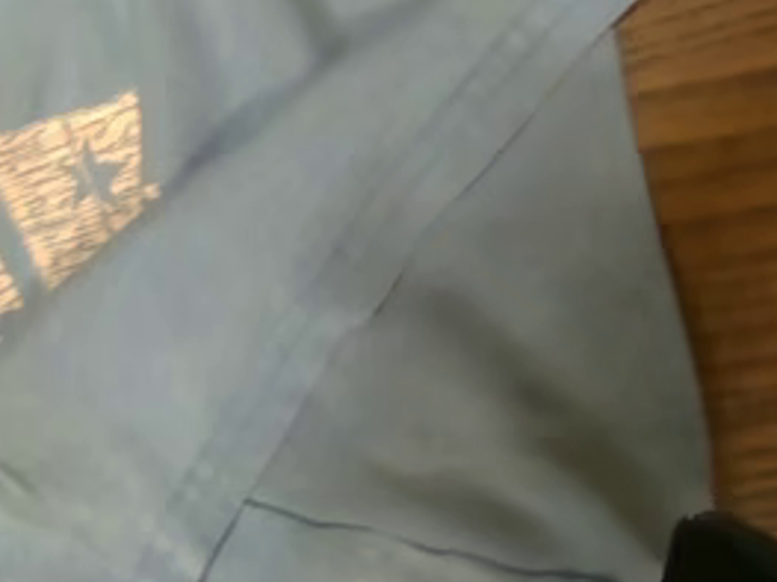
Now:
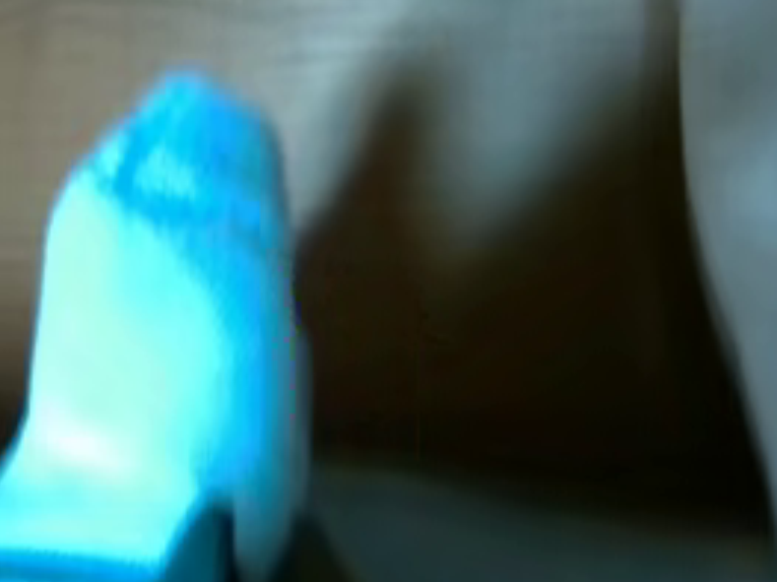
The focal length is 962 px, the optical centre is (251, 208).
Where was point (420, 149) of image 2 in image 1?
out of view
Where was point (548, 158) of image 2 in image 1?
out of view
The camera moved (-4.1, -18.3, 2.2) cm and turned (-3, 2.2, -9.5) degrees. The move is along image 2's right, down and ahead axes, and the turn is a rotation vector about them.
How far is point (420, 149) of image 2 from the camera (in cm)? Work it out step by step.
In image 1: out of view, so can't triangulate
Depth by eye ≈ 18.1 cm
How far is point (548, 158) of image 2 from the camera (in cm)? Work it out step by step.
In image 1: out of view, so can't triangulate
Depth by eye ≈ 17.5 cm
